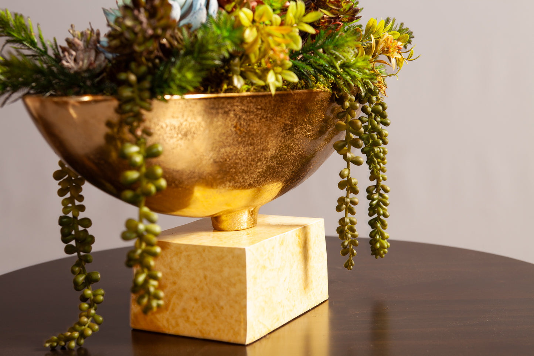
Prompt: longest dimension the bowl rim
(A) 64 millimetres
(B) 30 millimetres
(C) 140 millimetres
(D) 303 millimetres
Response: D

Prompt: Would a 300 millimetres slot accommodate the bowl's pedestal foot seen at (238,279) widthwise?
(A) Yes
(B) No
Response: A

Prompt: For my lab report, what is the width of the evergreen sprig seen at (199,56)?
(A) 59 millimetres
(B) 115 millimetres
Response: A

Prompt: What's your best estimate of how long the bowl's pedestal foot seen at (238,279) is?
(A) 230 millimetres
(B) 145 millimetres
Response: A

